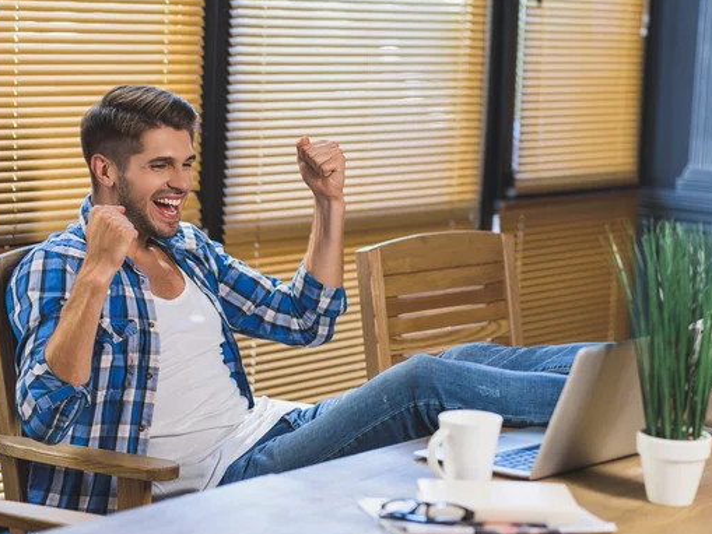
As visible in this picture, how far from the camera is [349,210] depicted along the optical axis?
6.06 metres

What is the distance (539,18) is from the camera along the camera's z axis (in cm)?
698

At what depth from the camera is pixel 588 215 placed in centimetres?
757

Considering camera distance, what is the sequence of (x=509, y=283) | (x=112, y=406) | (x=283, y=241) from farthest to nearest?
(x=283, y=241) → (x=509, y=283) → (x=112, y=406)

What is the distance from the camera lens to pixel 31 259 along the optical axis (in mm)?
3730

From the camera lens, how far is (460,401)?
330 cm

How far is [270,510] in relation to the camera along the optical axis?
247 centimetres

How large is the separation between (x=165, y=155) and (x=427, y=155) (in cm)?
249

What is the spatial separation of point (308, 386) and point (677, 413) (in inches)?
134

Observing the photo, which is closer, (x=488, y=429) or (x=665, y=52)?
(x=488, y=429)

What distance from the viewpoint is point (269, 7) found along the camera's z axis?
218 inches

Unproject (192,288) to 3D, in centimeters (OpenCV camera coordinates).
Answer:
(-33, 4, 418)

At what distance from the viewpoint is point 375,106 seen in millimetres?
6089

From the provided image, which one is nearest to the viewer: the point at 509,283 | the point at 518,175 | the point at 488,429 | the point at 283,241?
the point at 488,429

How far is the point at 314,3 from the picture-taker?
5734mm

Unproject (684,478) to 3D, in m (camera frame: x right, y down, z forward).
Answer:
(0.42, 0.27, 2.62)

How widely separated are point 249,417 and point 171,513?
5.78 ft

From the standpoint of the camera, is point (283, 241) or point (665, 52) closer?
point (283, 241)

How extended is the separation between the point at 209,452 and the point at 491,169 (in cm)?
315

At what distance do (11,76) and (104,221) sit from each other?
118 centimetres

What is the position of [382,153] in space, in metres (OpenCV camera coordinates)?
(0.08, -0.34, 6.17)

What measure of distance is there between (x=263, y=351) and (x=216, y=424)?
168cm
